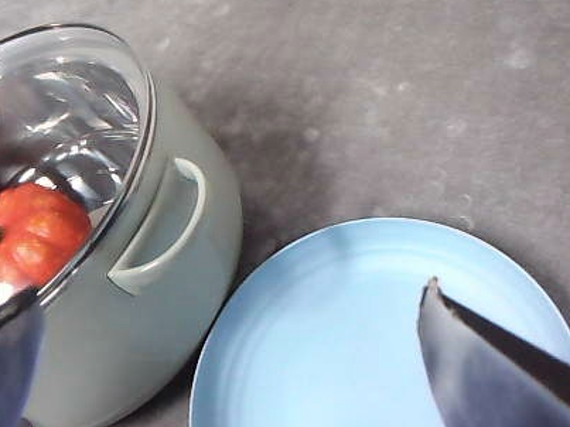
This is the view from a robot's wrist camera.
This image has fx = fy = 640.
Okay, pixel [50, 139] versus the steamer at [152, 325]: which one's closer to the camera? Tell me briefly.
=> Pretty sure it's the steamer at [152, 325].
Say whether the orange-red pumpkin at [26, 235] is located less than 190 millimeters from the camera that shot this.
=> Nope
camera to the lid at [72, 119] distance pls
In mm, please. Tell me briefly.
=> It's about 443 millimeters away.
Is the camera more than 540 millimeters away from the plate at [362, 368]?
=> Nope
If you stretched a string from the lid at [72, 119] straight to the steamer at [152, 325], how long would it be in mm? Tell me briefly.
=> Around 183 millimeters.
